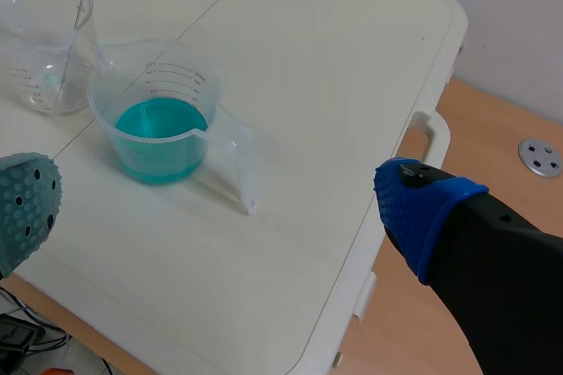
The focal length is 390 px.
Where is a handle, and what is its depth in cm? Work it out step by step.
Position in the image: (432, 124)
Edge pixels: (423, 111), (441, 164)
Size in the image = √((441 - 423)² + (164 - 111)²) = 56 px
Real size ≈ 5.9 cm
Distance from the camera = focal length × real size / size in the image = 390 × 5.9 / 56 = 41.1 cm
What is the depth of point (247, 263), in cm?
31.1
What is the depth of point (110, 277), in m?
0.293
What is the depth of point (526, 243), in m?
0.066
